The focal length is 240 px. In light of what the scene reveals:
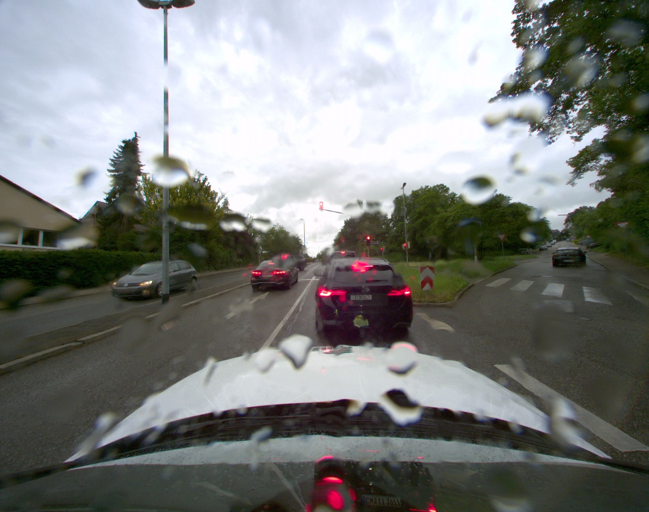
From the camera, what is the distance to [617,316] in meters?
5.31

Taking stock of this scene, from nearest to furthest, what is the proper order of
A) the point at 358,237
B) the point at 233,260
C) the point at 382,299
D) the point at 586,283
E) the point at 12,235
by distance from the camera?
the point at 382,299
the point at 586,283
the point at 12,235
the point at 233,260
the point at 358,237

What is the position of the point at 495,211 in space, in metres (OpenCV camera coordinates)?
(11.99, -3.07, 17.52)

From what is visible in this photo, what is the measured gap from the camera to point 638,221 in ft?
45.9

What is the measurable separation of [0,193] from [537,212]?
3127 inches

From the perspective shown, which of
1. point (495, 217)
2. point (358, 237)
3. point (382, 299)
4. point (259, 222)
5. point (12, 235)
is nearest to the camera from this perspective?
point (382, 299)

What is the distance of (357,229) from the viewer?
203 ft

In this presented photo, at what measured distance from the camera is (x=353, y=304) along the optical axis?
423cm

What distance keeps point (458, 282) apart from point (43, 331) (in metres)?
12.3

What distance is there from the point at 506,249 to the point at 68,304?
73263 millimetres

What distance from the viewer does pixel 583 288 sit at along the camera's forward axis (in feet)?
29.2

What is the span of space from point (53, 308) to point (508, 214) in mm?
24875

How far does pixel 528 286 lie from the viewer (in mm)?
9974

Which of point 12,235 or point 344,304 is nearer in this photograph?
point 344,304

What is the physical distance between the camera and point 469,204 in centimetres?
1892

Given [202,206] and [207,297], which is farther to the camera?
[202,206]

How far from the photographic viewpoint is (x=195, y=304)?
823cm

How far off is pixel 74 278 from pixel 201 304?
1133cm

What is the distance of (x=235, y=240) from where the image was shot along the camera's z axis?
1544 inches

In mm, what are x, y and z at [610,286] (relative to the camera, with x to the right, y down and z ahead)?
(10746, 1190, 9268)

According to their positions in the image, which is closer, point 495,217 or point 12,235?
point 495,217

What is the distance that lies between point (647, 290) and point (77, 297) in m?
23.3

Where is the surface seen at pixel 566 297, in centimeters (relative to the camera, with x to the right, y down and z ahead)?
(737, 133, 754)
